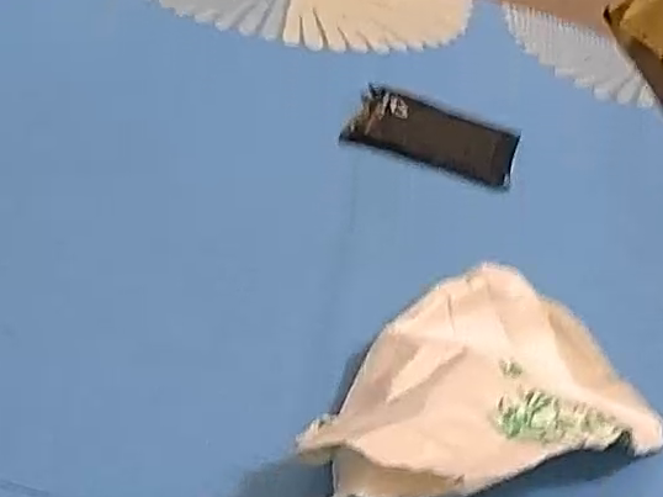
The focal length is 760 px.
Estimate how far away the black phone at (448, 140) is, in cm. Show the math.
Actual size ≈ 8.1 cm
Edge pixels: (356, 111), (513, 161)
Size in pixels = sqrt((513 - 356)^2 + (161 - 111)^2) = 165 px
Distance from the camera = focal length * actual size / size in pixels = 760 * 8.1 / 165 = 37.3 cm
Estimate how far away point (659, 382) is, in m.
0.269
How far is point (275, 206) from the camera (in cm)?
29.0
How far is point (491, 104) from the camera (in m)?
0.421
